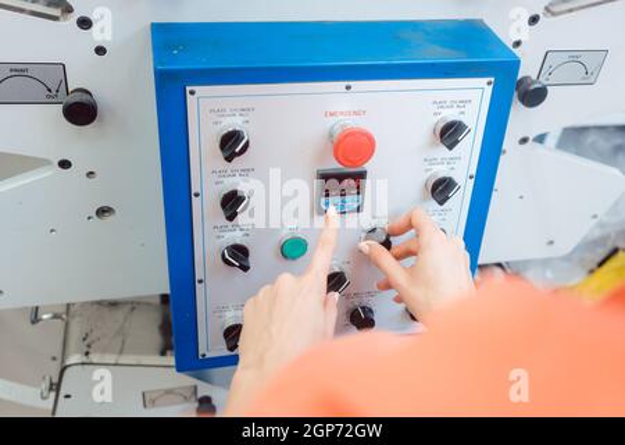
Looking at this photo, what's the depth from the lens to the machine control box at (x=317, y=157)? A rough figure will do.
98 cm
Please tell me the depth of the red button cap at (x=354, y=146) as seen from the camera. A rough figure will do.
96 cm
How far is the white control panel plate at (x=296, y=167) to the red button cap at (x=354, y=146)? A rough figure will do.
6 cm
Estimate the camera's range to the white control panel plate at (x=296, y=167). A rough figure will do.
98 cm
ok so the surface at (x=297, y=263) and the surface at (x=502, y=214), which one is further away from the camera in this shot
the surface at (x=502, y=214)
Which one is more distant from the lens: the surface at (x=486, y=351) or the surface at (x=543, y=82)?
the surface at (x=543, y=82)
